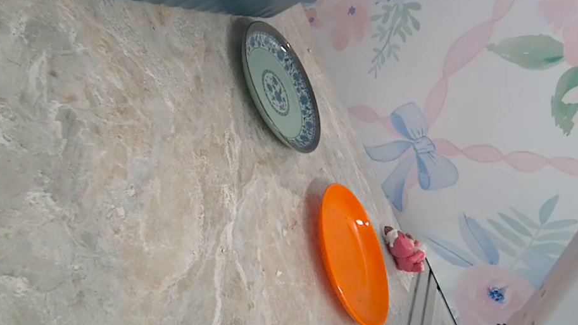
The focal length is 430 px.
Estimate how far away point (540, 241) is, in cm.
64.1
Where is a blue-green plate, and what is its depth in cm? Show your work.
Position in the image: (279, 84)
Endpoints: (251, 23), (309, 152)
Apparent size = sqrt((309 - 251)^2 + (152 - 23)^2) = 141 px
True size: about 15.1 cm
Depth = focal length * true size / apparent size = 430 * 15.1 / 141 = 46.0 cm
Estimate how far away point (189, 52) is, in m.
0.381
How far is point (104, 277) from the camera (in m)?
0.237
